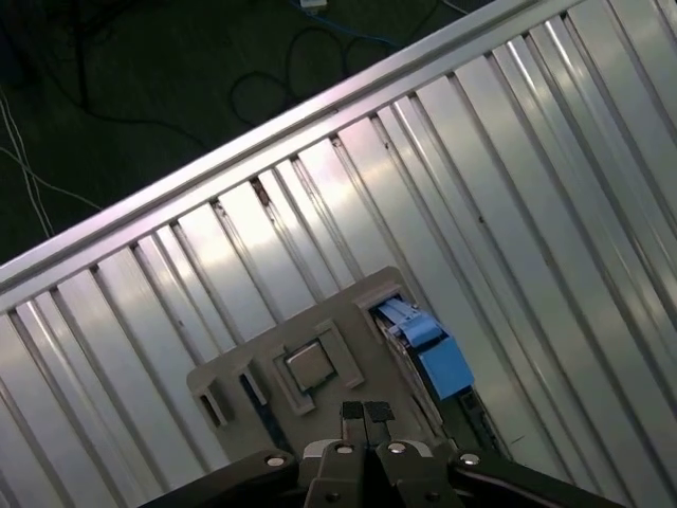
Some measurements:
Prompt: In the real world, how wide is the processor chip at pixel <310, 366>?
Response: 0.034 m

